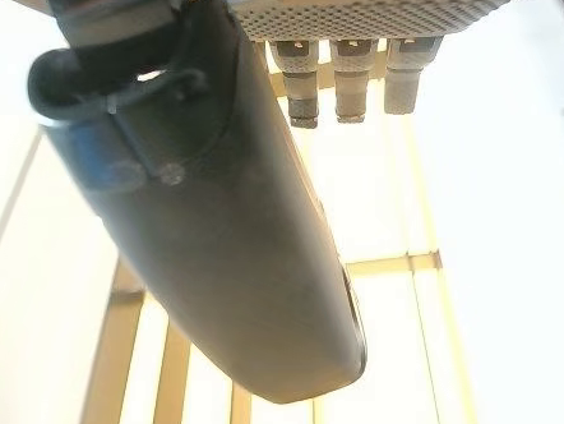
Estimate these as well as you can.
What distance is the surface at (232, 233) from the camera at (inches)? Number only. 2.3
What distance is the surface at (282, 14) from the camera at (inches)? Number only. 2.8
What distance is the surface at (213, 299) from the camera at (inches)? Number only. 2.5
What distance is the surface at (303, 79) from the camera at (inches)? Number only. 6.0
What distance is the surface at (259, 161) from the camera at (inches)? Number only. 2.2
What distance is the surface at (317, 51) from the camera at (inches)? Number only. 5.2
